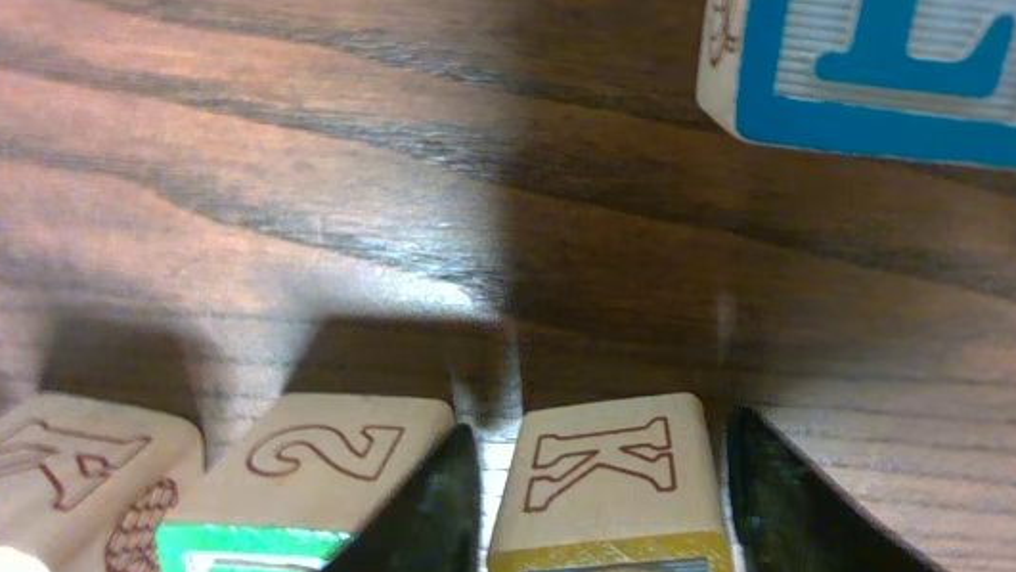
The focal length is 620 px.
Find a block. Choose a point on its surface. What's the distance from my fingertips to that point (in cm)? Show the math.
Where the fingertips would meet: at (587, 473), depth ≈ 9.5 cm
Block: at (609, 517), depth ≈ 7.6 cm
Ahead = object depth - fingertip depth = 7.6 - 9.5 = -1.9 cm
Right of the fingertips ≈ 0.3 cm
Down from the fingertips ≈ -0.1 cm
Total distance = √(ahead² + right² + down²) = √((-1.9)² + 0.3² + (-0.1)²) = 1.9 cm
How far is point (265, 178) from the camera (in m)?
0.093
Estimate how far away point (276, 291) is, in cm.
9.8
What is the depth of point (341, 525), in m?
0.076
